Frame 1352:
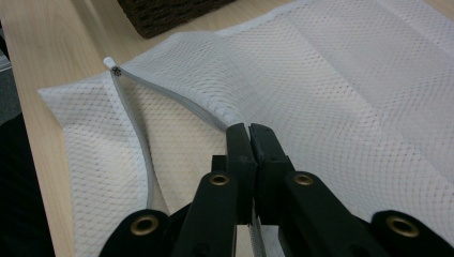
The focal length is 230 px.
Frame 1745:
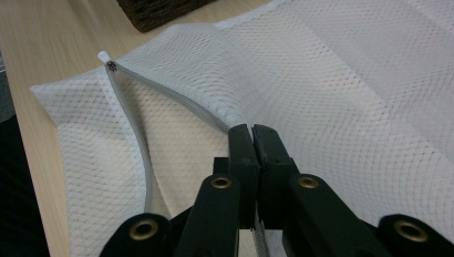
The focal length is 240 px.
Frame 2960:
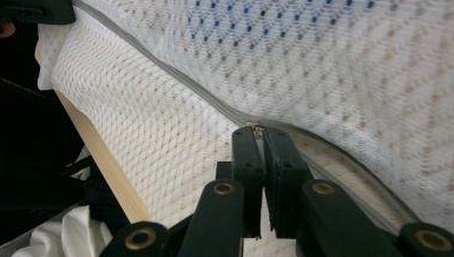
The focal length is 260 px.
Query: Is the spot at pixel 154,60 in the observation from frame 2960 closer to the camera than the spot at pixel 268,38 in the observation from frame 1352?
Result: Yes.
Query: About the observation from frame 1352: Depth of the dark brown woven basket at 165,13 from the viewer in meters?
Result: 0.286 meters.
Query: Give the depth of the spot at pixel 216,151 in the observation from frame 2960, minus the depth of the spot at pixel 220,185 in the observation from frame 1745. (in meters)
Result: 0.074 meters.
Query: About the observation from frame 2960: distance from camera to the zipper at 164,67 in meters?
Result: 0.181 meters.
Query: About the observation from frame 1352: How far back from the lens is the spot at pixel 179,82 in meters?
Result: 0.205 meters.
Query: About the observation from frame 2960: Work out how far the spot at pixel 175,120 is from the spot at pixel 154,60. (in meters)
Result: 0.049 meters.
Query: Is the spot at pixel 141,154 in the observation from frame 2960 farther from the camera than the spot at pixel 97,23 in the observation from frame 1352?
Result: No.
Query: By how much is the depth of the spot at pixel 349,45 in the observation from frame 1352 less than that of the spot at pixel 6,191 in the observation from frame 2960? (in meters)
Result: 0.121 meters.
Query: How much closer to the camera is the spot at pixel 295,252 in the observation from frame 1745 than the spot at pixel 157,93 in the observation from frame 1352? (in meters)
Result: 0.188 meters.
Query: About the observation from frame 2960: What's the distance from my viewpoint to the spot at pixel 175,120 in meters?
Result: 0.174 meters.
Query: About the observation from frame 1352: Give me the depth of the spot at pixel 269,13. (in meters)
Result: 0.312 meters.
